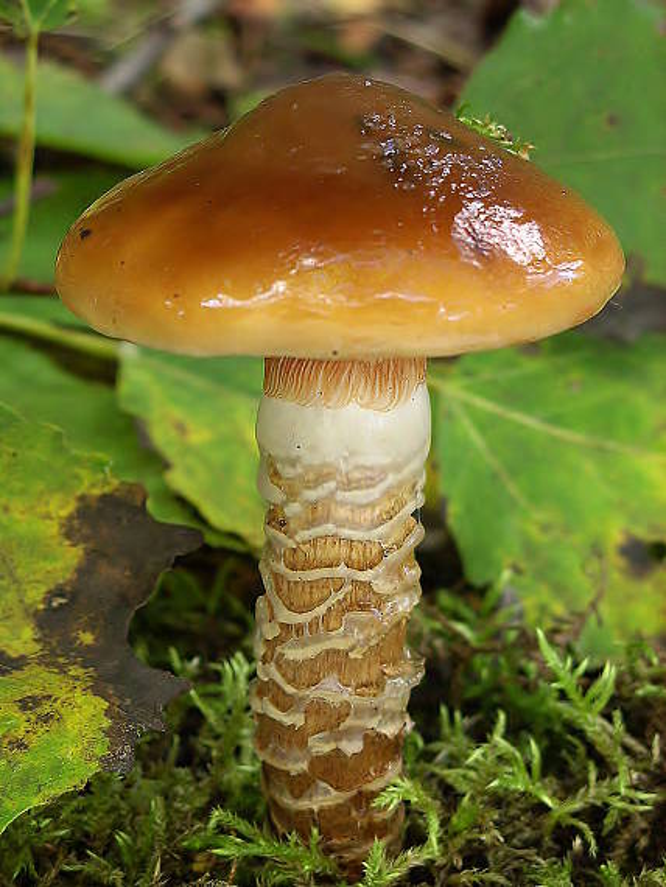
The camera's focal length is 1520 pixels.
<question>Depth order question: does point <98, 492> come after the mushroom located at <344, 374> going away from the camera?
[A] Yes [B] No</question>
<answer>[A] Yes</answer>
<question>Depth order question: does point <31, 489> come after point <525, 461> going away from the camera?
[A] Yes [B] No</question>
<answer>[B] No</answer>
<question>dist the mushroom located at <344, 374> to point <584, 472>?
[A] 12 cm [B] 23 cm</question>
<answer>[A] 12 cm</answer>
